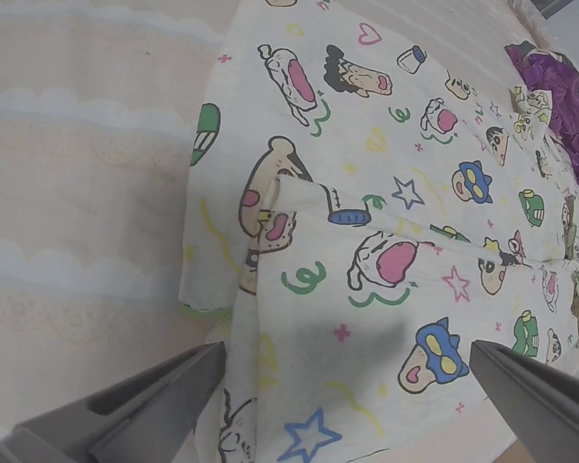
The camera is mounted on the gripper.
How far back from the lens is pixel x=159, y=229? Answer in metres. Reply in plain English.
Pixel x=159, y=229 lies at roughly 0.116 metres from the camera.

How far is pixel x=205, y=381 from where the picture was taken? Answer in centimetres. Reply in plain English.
From the lens, pixel x=205, y=381 is about 8.6 centimetres away.

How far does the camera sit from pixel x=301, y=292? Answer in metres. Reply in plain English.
Pixel x=301, y=292 appears at a camera distance of 0.123 metres.

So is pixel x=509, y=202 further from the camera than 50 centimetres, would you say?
no

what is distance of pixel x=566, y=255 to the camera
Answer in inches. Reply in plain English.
Relative to the camera, pixel x=566, y=255 sits at a depth of 9.9 inches.

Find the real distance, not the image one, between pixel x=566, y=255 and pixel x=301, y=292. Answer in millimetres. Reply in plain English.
In the real scene, pixel x=566, y=255 and pixel x=301, y=292 are separated by 400 millimetres, point to point.

